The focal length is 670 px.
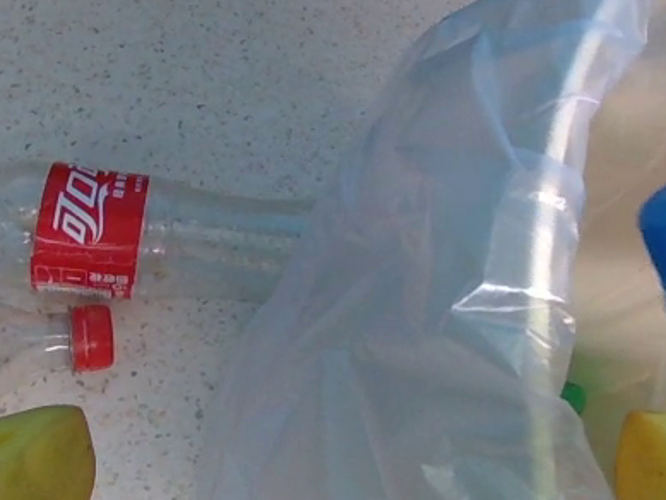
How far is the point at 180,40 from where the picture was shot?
1.390 feet

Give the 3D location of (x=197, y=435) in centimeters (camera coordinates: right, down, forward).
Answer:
(-6.8, 9.3, 34.3)

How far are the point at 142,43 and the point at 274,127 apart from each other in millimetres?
98

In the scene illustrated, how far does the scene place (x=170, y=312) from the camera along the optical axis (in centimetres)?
36.0

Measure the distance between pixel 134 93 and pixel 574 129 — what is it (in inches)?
14.05

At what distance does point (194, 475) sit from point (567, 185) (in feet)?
0.968

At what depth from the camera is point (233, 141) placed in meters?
0.409

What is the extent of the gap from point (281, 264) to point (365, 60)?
0.601 feet

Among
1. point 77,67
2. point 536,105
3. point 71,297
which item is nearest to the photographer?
point 536,105

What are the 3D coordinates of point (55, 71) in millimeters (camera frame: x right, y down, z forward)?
(-165, -106, 390)

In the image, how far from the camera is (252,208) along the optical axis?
0.352 m

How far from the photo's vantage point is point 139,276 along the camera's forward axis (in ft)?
1.051

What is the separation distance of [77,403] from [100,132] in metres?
0.152

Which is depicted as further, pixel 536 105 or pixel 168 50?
pixel 168 50

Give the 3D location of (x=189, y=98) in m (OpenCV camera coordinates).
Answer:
(-0.089, -0.094, 0.410)

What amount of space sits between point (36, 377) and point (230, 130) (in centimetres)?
17.7

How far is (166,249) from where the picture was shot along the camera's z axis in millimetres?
321

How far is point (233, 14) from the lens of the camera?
17.48 inches

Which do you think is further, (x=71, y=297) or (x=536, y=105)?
(x=71, y=297)

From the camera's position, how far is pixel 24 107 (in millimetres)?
376

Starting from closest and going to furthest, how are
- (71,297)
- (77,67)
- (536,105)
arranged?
(536,105) < (71,297) < (77,67)

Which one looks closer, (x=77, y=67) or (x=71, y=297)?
(x=71, y=297)

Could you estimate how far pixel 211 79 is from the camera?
1.377ft
